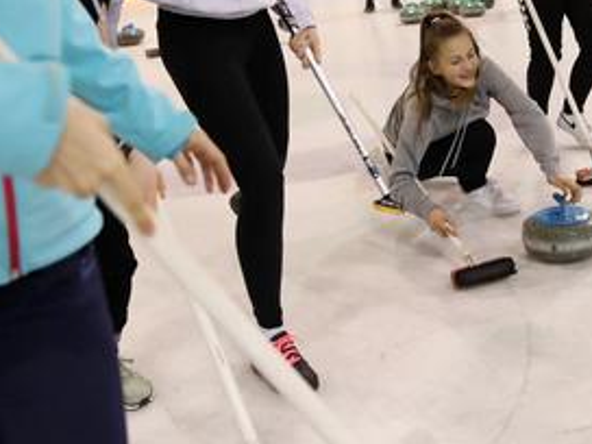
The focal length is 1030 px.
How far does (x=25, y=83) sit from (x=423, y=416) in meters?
1.68

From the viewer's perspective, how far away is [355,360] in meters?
2.62

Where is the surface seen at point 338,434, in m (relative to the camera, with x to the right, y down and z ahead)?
(0.05, 0.22, 1.12)

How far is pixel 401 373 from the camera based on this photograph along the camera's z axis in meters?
2.51

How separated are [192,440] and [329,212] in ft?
5.22

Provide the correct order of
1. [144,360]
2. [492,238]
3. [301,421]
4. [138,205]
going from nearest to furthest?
[138,205]
[301,421]
[144,360]
[492,238]

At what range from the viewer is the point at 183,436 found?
2383mm

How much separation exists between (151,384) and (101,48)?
158 cm

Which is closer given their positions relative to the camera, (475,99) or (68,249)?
(68,249)

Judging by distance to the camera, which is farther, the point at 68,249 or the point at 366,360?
the point at 366,360

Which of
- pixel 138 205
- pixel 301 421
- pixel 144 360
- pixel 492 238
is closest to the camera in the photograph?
pixel 138 205

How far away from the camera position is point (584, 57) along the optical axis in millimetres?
4044

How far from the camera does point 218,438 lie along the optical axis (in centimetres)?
235

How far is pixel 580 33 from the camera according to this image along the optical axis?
4024mm

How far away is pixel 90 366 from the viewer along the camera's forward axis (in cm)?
102

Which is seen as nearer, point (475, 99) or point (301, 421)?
point (301, 421)

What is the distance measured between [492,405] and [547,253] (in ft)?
2.72

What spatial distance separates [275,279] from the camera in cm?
242

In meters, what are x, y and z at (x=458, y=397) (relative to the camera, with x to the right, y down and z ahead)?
(0.37, 0.40, 2.36)

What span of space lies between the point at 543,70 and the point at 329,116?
4.88 feet

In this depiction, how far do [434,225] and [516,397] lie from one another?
0.68m

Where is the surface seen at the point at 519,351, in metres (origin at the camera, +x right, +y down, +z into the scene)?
(0.55, 0.32, 2.53)

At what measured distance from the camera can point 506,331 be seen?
265cm
